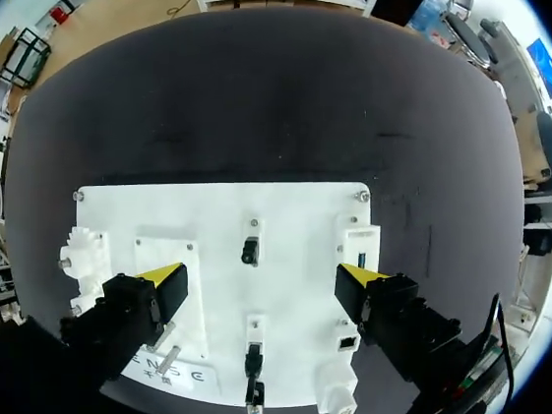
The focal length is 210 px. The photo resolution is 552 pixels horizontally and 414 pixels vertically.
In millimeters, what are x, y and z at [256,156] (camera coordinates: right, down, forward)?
(-16, -40, 163)

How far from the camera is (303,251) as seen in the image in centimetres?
15.6

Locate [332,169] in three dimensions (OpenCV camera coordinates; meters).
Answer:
(0.046, -0.030, 0.164)

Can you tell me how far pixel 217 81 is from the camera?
161mm

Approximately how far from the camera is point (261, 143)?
16.3cm

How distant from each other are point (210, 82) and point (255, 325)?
220mm

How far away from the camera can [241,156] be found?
0.532 ft

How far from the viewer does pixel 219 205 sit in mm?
154

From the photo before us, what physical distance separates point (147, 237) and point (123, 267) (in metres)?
0.048

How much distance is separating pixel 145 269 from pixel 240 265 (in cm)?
8.5

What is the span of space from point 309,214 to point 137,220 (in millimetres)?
145

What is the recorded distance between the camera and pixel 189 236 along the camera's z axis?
15.3 cm

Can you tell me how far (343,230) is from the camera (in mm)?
139

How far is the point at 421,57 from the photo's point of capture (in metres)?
0.169

